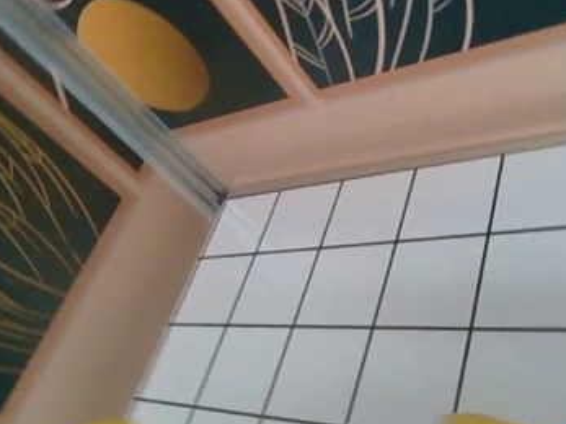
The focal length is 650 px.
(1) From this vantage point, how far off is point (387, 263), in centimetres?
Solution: The camera is 66.4 cm from point (387, 263).
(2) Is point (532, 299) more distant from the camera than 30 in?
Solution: no
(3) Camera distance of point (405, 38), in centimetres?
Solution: It's about 62.8 cm away.
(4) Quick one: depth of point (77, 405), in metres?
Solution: Roughly 0.776 m from the viewpoint.
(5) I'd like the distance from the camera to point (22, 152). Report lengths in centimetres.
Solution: The depth is 76.6 cm.
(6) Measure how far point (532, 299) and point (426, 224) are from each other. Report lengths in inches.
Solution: The distance is about 5.9 in.
